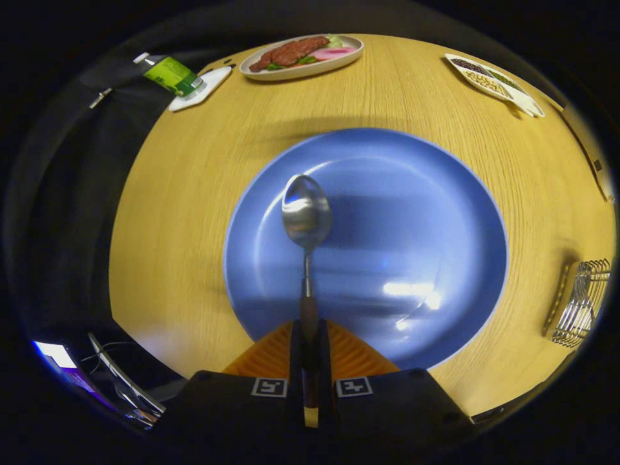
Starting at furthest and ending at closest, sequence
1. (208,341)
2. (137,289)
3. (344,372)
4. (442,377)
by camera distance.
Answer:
(137,289)
(208,341)
(442,377)
(344,372)

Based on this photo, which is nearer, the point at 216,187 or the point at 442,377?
the point at 442,377

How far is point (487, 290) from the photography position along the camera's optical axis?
0.103 metres

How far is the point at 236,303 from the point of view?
14.6 cm

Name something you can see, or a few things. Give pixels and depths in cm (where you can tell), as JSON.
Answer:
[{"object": "spoon", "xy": [306, 213]}, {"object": "blue plate", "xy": [449, 213], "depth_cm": 13.3}]

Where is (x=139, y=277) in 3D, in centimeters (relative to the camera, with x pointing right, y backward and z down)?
(-24.9, -22.7, 7.1)

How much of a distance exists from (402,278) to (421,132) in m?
0.152

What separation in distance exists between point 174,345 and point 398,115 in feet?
1.312

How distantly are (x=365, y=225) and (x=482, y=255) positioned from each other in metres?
0.095

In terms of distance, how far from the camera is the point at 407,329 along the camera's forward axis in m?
0.126

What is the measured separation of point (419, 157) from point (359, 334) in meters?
0.162

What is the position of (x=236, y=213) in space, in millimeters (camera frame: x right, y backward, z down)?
(-56, -153, -17)

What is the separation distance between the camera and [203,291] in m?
0.188

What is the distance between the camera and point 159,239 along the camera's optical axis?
220mm

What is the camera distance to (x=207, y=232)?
0.647 ft

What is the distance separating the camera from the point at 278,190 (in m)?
0.167

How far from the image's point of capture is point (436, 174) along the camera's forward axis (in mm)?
139

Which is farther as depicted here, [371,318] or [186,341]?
[186,341]
